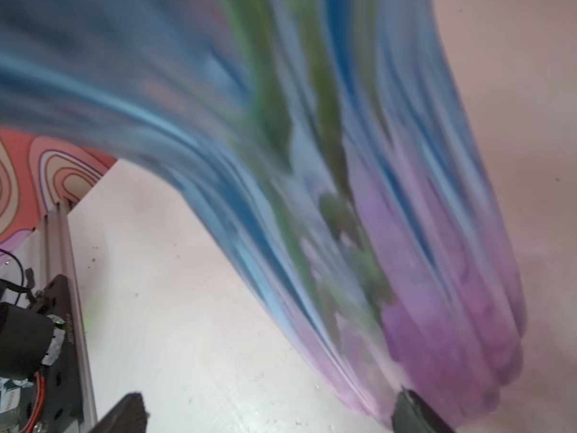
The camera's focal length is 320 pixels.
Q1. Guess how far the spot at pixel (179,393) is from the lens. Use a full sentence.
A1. The depth of the spot at pixel (179,393) is 9.4 inches.

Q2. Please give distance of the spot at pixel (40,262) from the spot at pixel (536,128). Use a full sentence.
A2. Measured in 3D, the distance from the spot at pixel (40,262) to the spot at pixel (536,128) is 23.9 inches.

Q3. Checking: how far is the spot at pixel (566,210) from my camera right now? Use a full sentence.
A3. In this image, the depth of the spot at pixel (566,210) is roughly 7.4 inches.

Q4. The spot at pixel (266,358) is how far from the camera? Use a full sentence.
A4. In this image, the depth of the spot at pixel (266,358) is roughly 8.7 inches.

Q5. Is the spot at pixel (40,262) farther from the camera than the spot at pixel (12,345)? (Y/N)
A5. Y

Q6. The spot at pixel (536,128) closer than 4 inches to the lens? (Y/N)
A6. N

